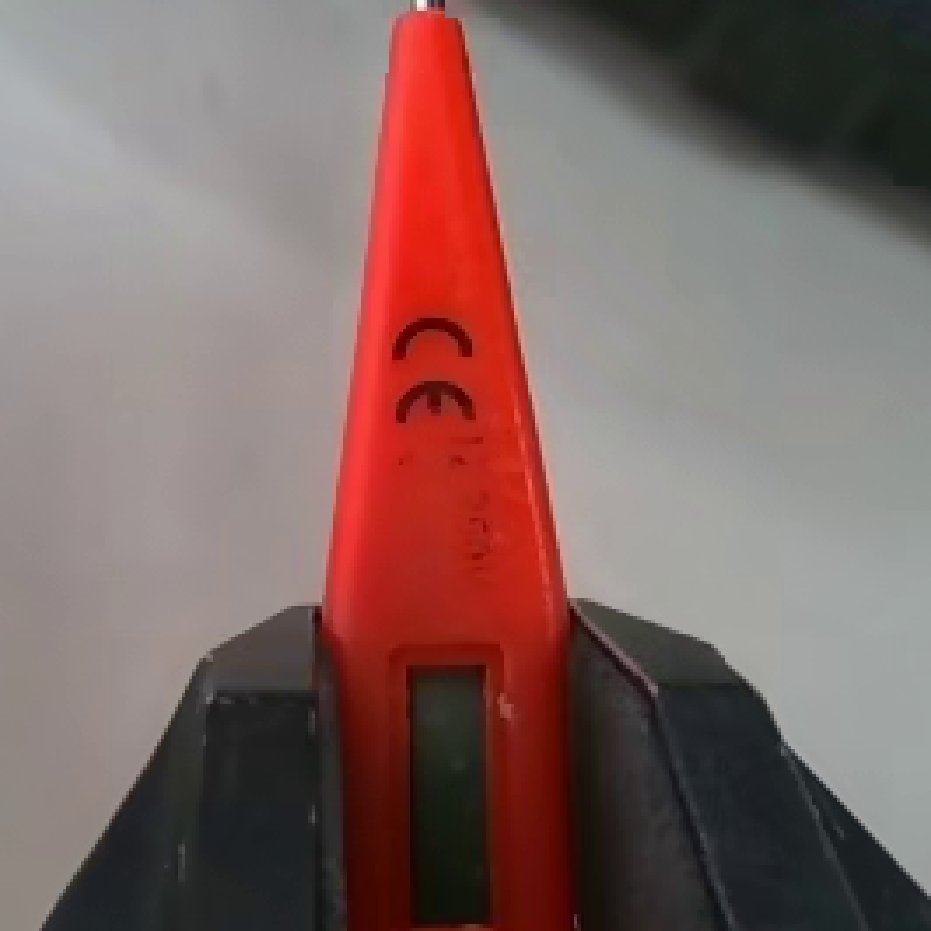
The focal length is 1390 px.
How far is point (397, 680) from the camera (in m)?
0.087
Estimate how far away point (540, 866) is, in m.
0.085
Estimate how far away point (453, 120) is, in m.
0.098
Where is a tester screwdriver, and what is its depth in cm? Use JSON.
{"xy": [442, 617], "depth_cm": 8.8}
